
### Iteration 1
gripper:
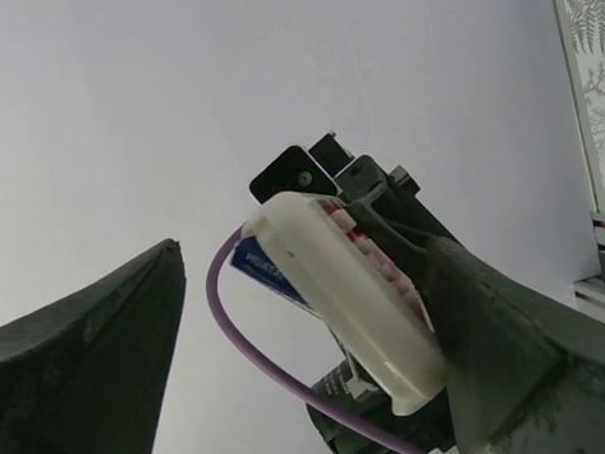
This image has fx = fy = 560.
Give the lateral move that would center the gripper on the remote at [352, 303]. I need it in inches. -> Approximately 0.4 inches right.

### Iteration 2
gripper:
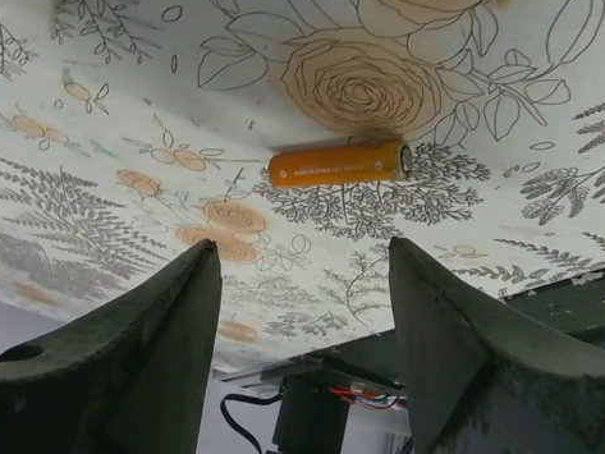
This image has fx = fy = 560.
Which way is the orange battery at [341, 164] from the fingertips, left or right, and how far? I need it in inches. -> 0.4 inches right, approximately.
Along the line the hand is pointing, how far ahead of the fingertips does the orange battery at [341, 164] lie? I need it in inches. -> Estimated 0.8 inches.
